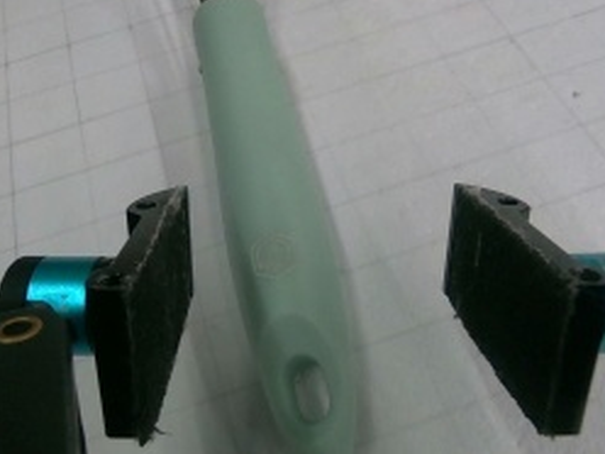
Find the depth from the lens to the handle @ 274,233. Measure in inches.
4.2 inches
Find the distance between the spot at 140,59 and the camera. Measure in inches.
7.1 inches
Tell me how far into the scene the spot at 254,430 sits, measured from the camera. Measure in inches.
4.8 inches
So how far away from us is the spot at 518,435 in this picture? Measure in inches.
4.7 inches
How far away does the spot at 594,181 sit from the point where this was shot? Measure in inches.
5.8 inches
